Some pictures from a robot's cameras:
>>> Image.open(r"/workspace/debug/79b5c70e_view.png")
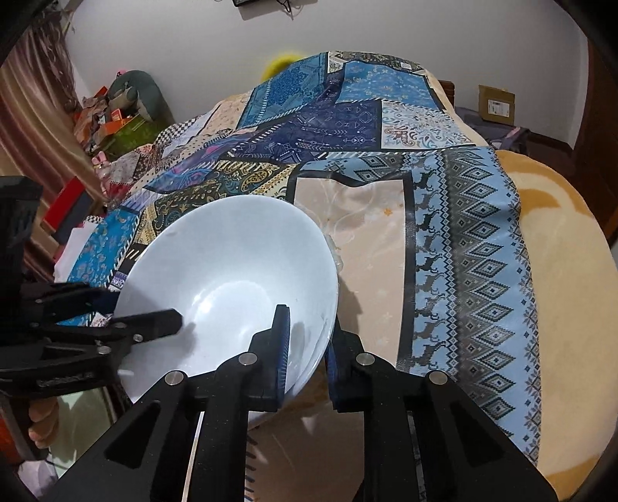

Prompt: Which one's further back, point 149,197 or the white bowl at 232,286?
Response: point 149,197

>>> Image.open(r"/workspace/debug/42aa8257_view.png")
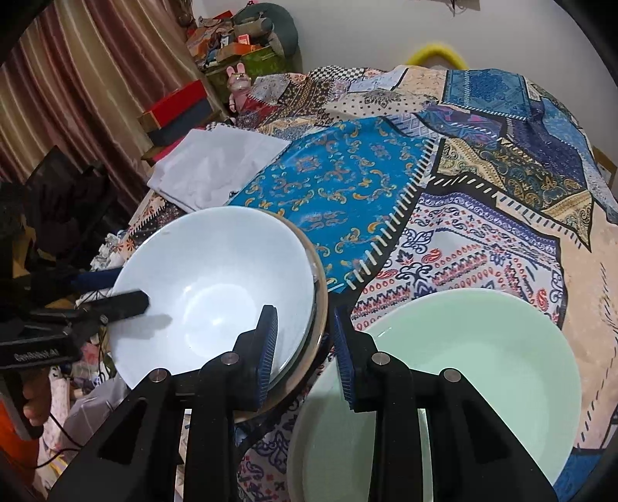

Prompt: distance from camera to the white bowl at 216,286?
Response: 0.168 meters

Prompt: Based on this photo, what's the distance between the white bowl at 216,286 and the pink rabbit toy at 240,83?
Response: 0.907 meters

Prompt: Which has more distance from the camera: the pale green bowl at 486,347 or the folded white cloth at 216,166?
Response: the folded white cloth

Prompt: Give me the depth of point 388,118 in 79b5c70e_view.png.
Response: 0.289 meters

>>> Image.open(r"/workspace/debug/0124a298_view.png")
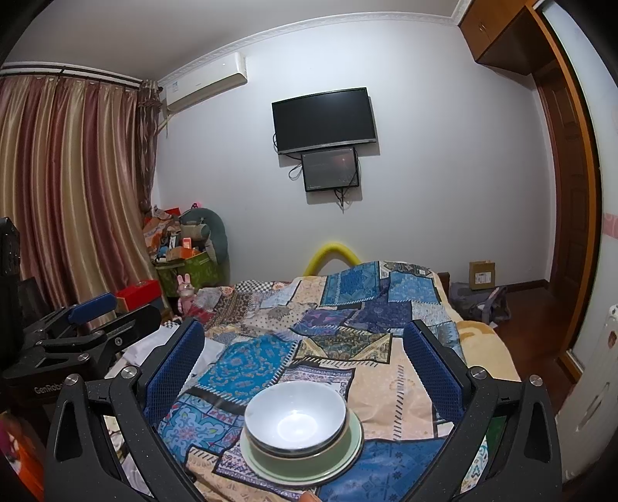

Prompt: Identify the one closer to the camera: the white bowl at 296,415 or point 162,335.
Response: the white bowl at 296,415

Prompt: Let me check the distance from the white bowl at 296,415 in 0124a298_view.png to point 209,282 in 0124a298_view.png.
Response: 1.678 meters

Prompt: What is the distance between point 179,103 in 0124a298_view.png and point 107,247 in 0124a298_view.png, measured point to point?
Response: 1.480 meters

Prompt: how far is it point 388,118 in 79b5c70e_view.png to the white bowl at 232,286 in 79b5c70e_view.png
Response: 0.309 meters

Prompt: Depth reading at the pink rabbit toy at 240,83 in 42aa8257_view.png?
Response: 0.726 meters

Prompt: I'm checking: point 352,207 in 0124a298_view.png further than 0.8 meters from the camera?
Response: yep

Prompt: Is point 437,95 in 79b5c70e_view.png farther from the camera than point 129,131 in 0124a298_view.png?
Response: nope

